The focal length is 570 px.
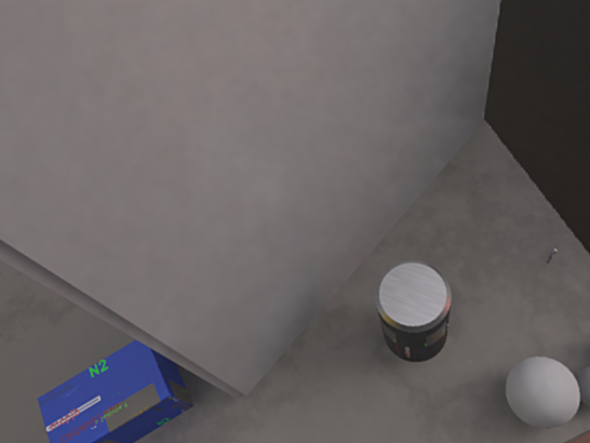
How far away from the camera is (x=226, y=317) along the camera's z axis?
47.2cm

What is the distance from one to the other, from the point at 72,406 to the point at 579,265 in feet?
1.778

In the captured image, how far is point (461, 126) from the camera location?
0.651 metres

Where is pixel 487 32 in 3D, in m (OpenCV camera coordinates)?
(0.188, -0.184, 0.554)

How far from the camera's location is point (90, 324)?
687mm

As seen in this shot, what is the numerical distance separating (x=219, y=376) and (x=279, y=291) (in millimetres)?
97

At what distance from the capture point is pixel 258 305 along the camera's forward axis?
1.662ft

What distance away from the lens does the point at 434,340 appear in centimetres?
52.9

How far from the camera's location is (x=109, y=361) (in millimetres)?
590

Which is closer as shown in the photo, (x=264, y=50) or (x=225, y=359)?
(x=264, y=50)

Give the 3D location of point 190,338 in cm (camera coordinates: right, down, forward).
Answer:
(-8.1, 9.1, 44.7)

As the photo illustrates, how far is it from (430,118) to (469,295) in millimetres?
194

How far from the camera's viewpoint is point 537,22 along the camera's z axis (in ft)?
3.697

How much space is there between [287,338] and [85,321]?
0.256 m

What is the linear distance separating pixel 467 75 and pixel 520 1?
71.0 centimetres

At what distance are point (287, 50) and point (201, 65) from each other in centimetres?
6.7

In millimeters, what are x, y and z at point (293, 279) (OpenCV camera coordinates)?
(-1, 54, 532)

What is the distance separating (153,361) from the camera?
1.903 feet

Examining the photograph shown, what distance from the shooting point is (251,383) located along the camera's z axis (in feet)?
1.968
